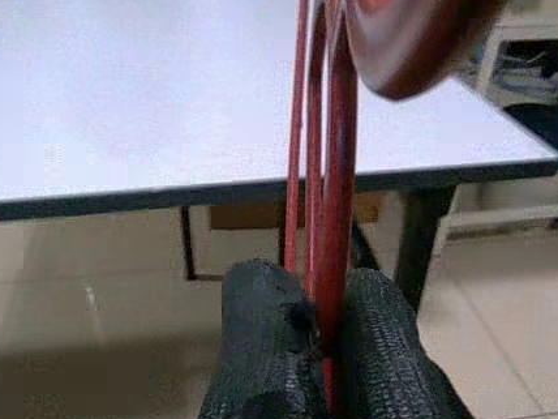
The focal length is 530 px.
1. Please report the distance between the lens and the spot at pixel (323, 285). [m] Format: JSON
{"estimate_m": 0.077}
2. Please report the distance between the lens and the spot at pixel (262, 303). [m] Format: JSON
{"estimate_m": 0.074}
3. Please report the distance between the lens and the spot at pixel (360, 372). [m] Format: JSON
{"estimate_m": 0.066}
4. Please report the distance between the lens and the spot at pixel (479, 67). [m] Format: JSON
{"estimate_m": 1.177}
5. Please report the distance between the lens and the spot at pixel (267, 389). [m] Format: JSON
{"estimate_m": 0.060}
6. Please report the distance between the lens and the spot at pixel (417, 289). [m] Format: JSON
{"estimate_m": 0.544}
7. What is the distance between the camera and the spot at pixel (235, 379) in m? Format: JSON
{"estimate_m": 0.063}
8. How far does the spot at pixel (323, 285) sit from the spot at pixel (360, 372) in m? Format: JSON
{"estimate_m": 0.015}
